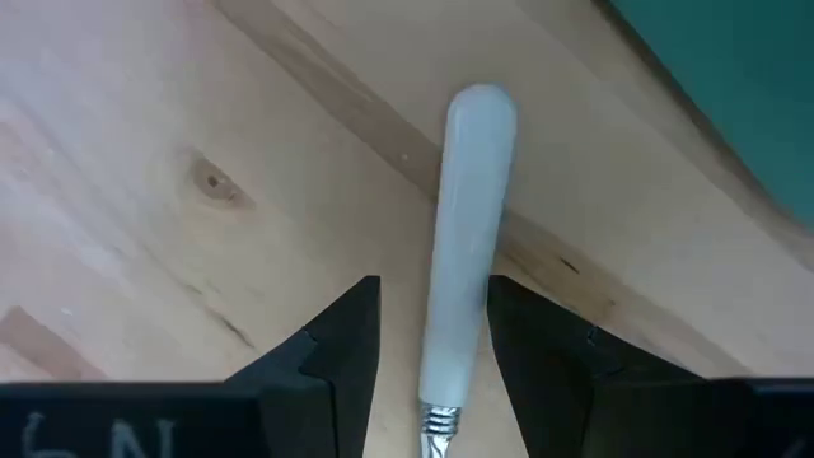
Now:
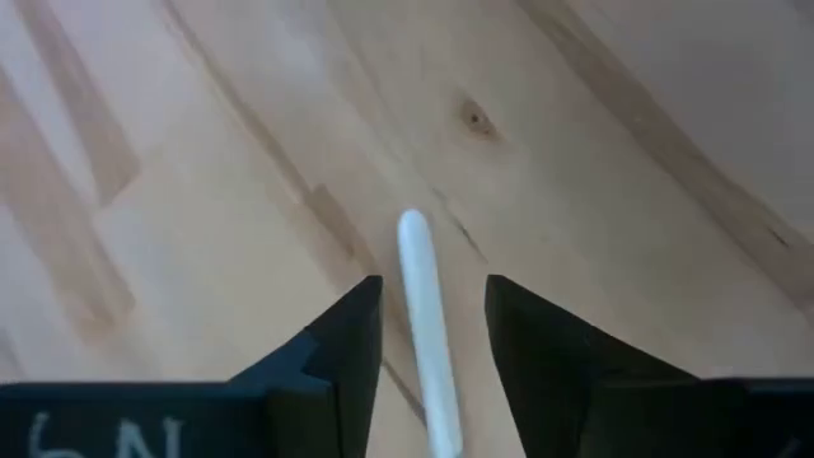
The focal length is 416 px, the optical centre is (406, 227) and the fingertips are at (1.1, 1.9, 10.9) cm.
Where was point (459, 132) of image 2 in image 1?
[197, 202]
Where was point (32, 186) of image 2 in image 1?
out of view
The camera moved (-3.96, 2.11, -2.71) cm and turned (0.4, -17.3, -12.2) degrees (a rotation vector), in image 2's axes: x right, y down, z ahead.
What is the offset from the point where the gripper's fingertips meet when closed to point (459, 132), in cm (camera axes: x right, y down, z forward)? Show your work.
Match in image 1: (197, 202)
Lens distortion: small
Corrected for the turn = (197, 202) rotated by (-0.4, 17.3, 12.2) degrees = (345, 180)
Parallax in x = 345 - 459 = -114 px
Pixels from centre = 345 - 406 = -61 px
Depth = (focal length × move right - pixels from centre × move ahead) / parallax = (416 × (-3.96) - (-61) × (-2.71)) / (-114) = (-1647.36 - 165.31) / (-114) = -1812.67 / (-114) = 15.9 cm
Right of the camera = (x - centre x) × depth / focal length = (459 - 406) × 15.9 / 416 = 2.0 cm
Down from the camera = (y - centre y) × depth / focal length = (132 - 227) × 15.9 / 416 = -3.6 cm
From the fingertips = (right, down, depth) - fingertips = (2.0, -3.6, 15.9) - (1.1, 1.9, 10.9) = (0.9, -5.5, 5.0) cm
Would closing now pinch that exact spot? no
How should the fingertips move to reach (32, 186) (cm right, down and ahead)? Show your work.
Match in image 1: out of view, so can't triangulate
Depth ≈ 22.5 cm
Right of the camera ≈ -20.5 cm
Down from the camera ≈ -2.3 cm
From the fingertips = (right, down, depth) - fingertips = (-20.5, -2.3, 22.5) - (1.1, 1.9, 10.9) = (-21.6, -4.2, 11.6) cm
Would closing now pinch that exact spot? no
